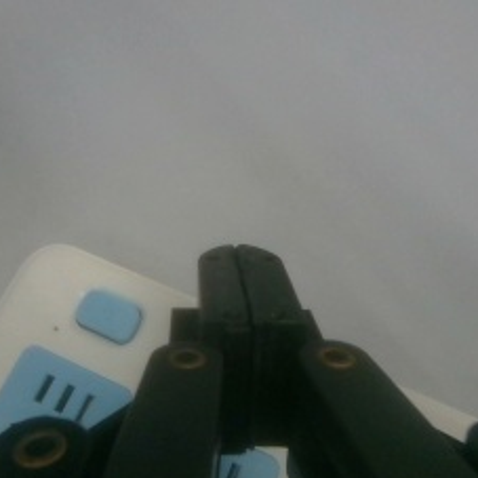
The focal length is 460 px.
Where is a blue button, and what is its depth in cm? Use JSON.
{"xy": [108, 314], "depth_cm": 13.1}
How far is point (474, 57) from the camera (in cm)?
21.1
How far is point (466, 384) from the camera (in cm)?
15.6
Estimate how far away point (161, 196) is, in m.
0.18
